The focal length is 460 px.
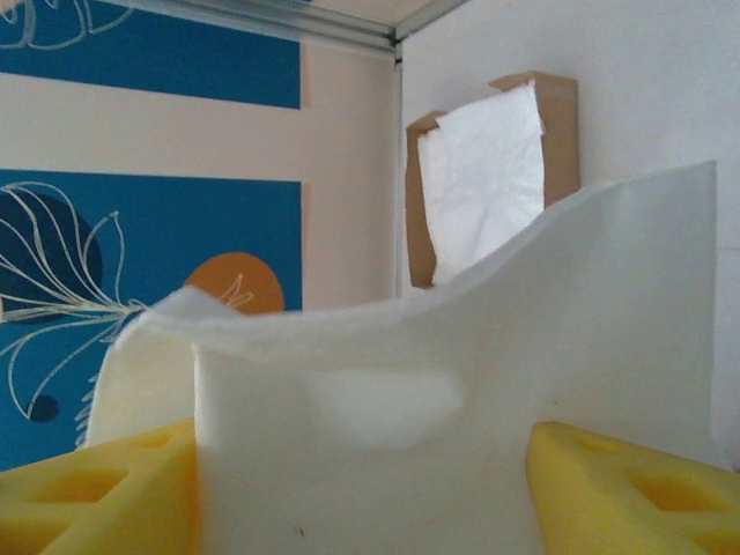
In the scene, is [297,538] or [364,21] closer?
[297,538]

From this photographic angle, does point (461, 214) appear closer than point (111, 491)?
No

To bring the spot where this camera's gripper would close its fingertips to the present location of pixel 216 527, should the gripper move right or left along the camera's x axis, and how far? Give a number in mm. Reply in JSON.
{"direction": "left", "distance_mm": 30}

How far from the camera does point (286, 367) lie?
0.085 m

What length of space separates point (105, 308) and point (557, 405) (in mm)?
624

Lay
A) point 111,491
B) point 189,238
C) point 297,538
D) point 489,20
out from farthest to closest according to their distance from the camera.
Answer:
1. point 189,238
2. point 489,20
3. point 297,538
4. point 111,491

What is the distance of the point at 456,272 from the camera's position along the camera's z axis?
1.835ft

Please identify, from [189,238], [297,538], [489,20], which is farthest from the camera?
[189,238]

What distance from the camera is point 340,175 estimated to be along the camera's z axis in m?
0.740

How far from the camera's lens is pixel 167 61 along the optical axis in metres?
0.590

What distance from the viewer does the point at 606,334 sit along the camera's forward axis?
10.2 centimetres

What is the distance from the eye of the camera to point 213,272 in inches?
25.62

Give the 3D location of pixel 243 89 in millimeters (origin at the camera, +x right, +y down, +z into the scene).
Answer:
(-177, -268, 644)

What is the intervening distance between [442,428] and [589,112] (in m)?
0.426

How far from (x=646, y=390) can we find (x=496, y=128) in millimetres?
430

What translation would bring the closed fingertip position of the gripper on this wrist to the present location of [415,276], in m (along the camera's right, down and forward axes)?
(0.061, -0.035, 0.496)

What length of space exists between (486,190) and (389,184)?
305 mm

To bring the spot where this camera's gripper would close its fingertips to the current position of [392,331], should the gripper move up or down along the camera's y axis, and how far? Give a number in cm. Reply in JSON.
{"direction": "up", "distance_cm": 2.3}

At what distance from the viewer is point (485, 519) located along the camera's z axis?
0.092 metres

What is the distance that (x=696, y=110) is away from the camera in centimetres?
34.5

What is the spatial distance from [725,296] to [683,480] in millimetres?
344

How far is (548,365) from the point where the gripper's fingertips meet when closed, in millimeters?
40

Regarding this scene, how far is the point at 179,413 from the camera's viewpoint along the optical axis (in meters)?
0.098

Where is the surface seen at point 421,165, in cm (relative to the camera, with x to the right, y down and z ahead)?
(7.0, -14.6, 59.4)

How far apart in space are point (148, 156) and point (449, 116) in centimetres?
38.9

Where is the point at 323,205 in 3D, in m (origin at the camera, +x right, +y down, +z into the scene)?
(-0.071, -0.116, 0.730)
